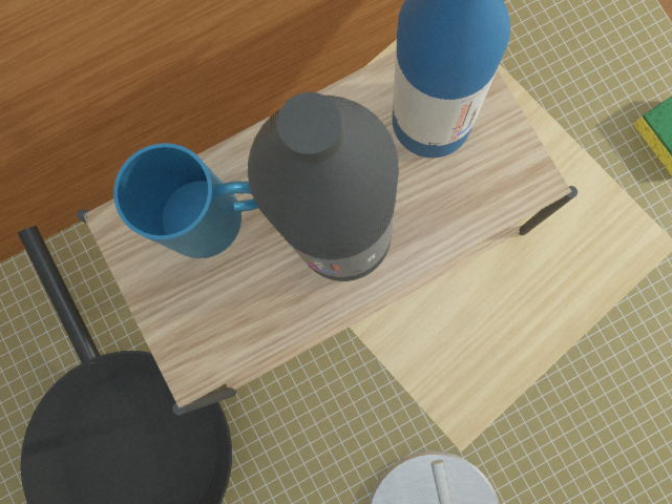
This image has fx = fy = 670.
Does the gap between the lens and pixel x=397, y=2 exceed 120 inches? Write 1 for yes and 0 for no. 0
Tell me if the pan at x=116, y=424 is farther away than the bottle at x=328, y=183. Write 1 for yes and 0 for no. 1
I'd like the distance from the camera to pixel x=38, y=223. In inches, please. 56.2 inches
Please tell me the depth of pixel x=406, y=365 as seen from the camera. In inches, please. 31.8 inches
